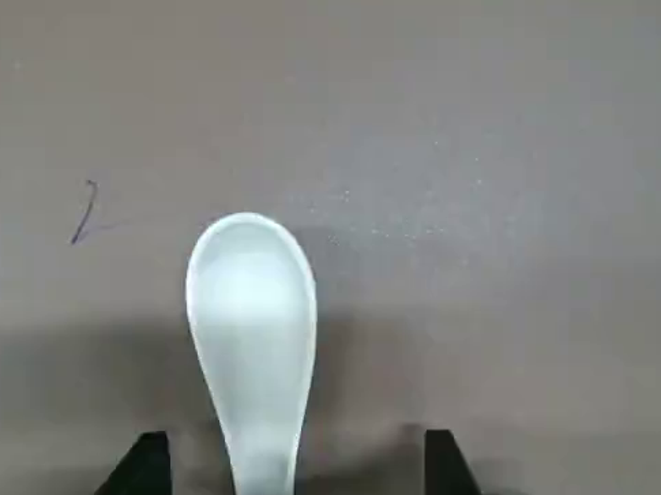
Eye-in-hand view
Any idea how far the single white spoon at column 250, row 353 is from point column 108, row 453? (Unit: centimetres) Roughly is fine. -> approximately 6 cm
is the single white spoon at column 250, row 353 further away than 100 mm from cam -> yes
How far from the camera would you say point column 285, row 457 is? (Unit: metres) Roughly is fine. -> approximately 0.15 m
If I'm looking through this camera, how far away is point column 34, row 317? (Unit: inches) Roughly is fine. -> approximately 6 in
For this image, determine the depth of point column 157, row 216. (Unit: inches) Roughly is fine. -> approximately 6 in
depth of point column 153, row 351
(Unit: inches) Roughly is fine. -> approximately 6 in
